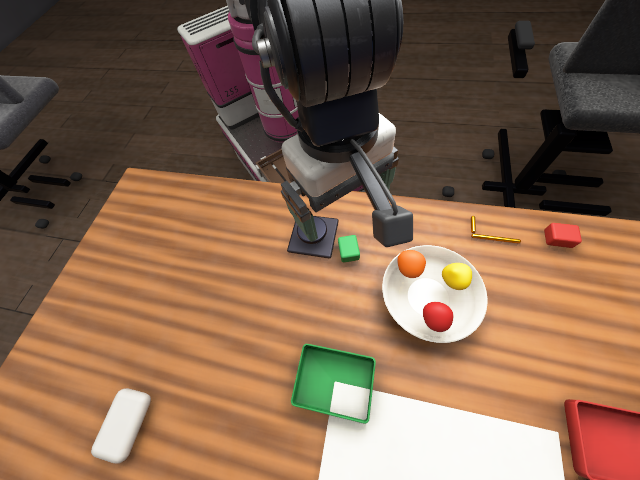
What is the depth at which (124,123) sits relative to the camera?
208.3 centimetres

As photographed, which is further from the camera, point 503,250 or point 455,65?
point 455,65

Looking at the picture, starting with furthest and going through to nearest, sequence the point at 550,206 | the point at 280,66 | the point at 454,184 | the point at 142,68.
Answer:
1. the point at 142,68
2. the point at 454,184
3. the point at 550,206
4. the point at 280,66

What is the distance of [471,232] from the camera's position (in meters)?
0.615

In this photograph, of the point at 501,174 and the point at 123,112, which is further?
the point at 123,112

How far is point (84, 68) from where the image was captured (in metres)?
2.483

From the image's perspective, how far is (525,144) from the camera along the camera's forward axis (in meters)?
1.633

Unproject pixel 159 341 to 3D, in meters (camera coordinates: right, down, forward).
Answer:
(-0.321, 0.203, 0.578)

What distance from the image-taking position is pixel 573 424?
1.434 feet

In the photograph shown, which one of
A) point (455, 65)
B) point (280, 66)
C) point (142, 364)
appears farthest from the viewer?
point (455, 65)

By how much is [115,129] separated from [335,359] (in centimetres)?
236.2

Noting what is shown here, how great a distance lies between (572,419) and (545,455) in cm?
6.8

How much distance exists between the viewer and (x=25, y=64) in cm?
261.6

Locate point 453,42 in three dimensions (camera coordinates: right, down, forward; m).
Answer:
(0.983, -1.454, 2.130)

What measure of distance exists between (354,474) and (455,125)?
1847 millimetres

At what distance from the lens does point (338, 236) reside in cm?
64.6

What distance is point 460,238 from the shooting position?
0.614 m

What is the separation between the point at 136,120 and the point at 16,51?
1932 mm

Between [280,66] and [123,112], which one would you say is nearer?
[280,66]

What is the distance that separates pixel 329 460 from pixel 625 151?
2.114 m

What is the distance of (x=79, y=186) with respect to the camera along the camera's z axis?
72.33 inches

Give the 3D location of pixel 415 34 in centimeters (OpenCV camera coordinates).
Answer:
(73.4, -158.0, 222.4)

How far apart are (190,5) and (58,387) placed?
138.07 inches
